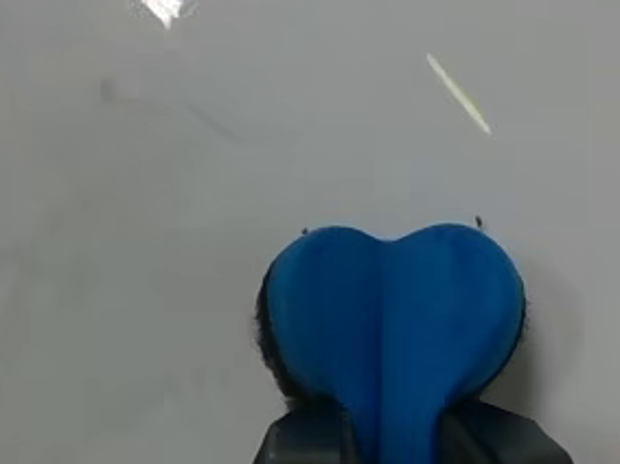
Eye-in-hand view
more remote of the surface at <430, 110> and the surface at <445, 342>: surface at <430, 110>
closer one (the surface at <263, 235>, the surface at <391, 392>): surface at <391, 392>
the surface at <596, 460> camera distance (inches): 4
